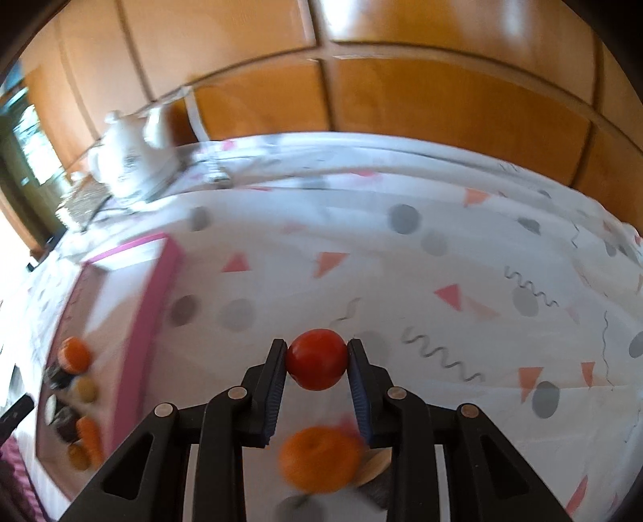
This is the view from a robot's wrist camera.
<question>farther from camera: the red round fruit located at (316,361) than the box located at (148,300)? Yes or no?</question>
<answer>no</answer>
<question>is the blurred orange located at (320,460) closer than 20 centimetres to the camera
Yes or no?</question>
<answer>yes</answer>
<question>What's the camera's distance to point (275,457)? Roughly is fine. Spell it out.</question>
<answer>twelve centimetres</answer>
<question>Point (440,191) and point (382,321): which of them is farther from the lens?</question>
<answer>point (440,191)</answer>
<question>Tell me which of point (272,444) and point (180,125) is more distant from the lens.</question>
<answer>point (180,125)</answer>
<question>Estimate how far the blurred orange located at (320,460) lies from the box located at (148,300) in the physical scene. Roughly is fine. Spell it out.</question>
<answer>eighteen centimetres</answer>
<question>Find the distance between point (136,127) and the camera. Roughly is fine. Spell it out.</question>
<answer>twenty-seven centimetres</answer>
